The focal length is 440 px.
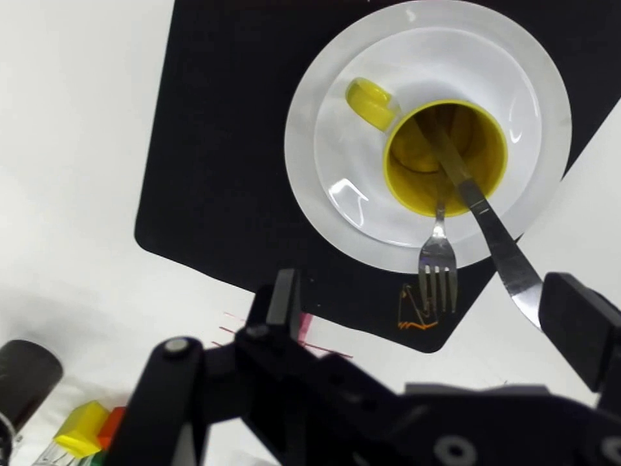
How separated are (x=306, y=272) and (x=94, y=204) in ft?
0.79

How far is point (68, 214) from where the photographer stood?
50.0 centimetres

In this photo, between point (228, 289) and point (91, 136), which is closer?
point (91, 136)

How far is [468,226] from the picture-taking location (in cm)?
42.7

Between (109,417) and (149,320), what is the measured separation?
198mm

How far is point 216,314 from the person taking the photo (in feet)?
1.78

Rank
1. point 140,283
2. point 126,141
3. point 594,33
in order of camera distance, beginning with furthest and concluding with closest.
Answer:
point 140,283 > point 126,141 > point 594,33

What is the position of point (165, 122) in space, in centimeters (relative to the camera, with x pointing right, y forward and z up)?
(-13.7, 42.9, 10.5)

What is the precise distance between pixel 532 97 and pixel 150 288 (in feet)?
1.47

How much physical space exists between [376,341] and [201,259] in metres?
0.23

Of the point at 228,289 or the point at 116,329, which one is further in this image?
the point at 116,329

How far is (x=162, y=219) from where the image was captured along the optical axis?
48.3 cm

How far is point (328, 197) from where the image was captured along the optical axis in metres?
0.41

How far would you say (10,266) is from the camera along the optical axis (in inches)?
21.67

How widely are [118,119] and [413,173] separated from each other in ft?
0.93

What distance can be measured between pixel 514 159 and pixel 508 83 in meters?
0.07

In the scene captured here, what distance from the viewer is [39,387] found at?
23.28 inches

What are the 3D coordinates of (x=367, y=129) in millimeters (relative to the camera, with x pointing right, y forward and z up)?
(51, 385, 90)

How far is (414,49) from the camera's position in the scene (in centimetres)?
35.0

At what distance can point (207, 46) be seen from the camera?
1.274 ft

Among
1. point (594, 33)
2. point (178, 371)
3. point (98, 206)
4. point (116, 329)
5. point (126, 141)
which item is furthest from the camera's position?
point (116, 329)

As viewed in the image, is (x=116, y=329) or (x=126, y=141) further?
(x=116, y=329)

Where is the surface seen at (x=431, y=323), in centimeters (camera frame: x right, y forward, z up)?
(13.9, 50.0, -10.3)
